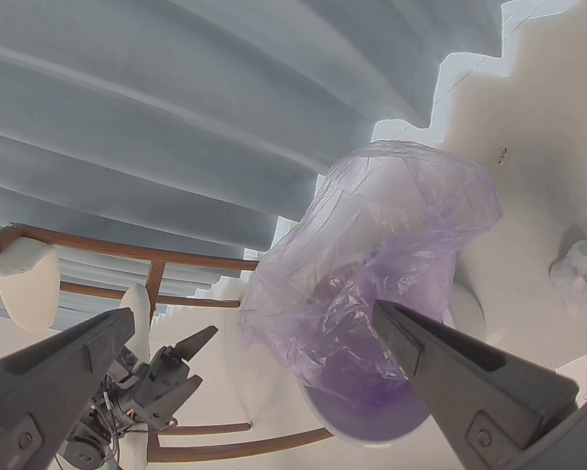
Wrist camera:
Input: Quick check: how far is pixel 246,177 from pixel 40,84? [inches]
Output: 18.4 in
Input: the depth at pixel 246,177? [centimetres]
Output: 57.0 cm
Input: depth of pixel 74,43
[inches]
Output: 8.3 in
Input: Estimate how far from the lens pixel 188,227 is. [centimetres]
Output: 65.4 cm
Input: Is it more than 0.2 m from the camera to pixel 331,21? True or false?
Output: true
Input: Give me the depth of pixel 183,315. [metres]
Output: 1.362 m
